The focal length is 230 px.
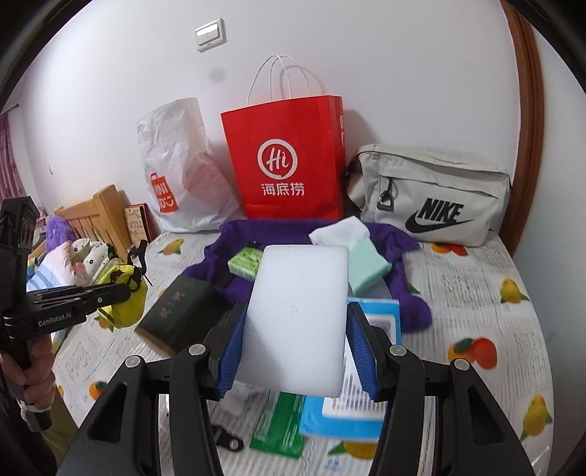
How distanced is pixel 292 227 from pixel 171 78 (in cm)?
58.8

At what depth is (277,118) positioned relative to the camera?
370 mm

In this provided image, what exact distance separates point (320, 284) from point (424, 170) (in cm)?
36.3

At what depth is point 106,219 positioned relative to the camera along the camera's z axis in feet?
2.454

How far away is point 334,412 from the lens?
0.508 ft

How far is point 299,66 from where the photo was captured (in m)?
0.390

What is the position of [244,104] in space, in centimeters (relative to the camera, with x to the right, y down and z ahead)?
(-13.4, -36.5, 47.3)

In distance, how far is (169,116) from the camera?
351 mm

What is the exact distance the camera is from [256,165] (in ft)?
1.454

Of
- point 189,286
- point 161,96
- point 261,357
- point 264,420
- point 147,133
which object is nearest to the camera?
point 261,357

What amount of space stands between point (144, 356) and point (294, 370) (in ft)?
1.037

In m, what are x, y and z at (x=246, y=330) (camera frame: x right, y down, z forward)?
(-0.025, 0.040, 0.105)

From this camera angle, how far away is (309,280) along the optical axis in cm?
11.3

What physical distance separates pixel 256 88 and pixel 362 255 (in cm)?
46.2

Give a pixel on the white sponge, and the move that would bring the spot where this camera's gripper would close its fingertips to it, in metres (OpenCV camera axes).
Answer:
(297, 319), offset (-0.001, -0.004, -0.027)

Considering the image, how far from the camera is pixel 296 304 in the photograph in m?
0.107

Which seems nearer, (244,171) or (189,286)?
(189,286)

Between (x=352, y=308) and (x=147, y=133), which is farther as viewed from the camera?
(x=147, y=133)
